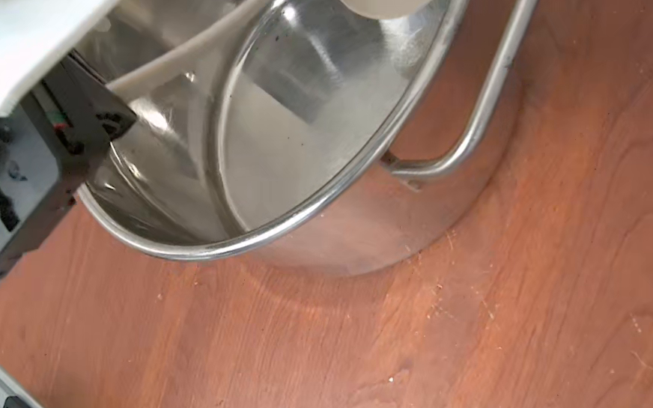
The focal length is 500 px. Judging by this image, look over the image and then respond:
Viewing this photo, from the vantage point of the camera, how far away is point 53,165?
0.15 meters

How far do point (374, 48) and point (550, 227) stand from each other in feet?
0.56

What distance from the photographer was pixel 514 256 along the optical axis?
0.34 meters

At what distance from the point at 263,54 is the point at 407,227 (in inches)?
8.53

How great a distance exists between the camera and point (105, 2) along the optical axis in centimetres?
14.2

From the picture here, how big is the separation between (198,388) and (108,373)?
11.6cm

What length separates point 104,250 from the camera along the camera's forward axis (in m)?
0.50

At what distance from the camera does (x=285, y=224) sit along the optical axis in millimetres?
221

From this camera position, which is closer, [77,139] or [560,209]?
[77,139]

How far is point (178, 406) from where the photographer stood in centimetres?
42.0

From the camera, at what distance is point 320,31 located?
16.73 inches

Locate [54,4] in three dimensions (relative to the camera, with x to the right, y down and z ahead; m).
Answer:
(-0.080, -0.054, 0.141)

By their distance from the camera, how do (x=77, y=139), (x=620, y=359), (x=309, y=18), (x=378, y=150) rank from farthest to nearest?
(x=309, y=18) > (x=620, y=359) > (x=378, y=150) > (x=77, y=139)

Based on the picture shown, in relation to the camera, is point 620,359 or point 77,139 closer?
point 77,139

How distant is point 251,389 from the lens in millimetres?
395

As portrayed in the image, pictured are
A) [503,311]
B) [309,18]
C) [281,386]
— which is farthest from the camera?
[309,18]

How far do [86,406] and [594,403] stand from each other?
0.43 meters

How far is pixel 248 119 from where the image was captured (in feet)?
1.45

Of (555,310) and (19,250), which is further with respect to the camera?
(555,310)

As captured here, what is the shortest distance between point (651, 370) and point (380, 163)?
195 millimetres

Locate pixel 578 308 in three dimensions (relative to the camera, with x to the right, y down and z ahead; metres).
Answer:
(0.142, 0.059, 0.320)

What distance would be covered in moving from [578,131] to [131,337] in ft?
1.29

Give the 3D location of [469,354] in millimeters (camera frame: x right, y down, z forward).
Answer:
(88, 91, 337)
